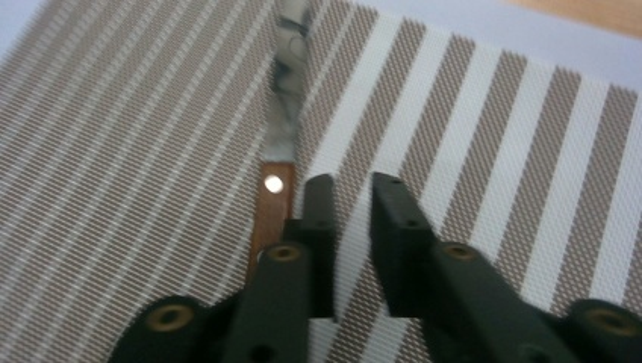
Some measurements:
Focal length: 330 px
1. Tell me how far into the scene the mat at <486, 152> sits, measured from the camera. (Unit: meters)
0.133 meters.
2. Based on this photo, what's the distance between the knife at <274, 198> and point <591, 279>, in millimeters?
119 millimeters.
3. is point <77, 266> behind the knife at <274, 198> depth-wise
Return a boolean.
True
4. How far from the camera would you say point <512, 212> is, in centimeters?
12.7 centimeters.
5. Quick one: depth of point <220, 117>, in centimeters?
14.1 centimeters.
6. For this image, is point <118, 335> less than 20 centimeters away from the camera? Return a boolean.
True
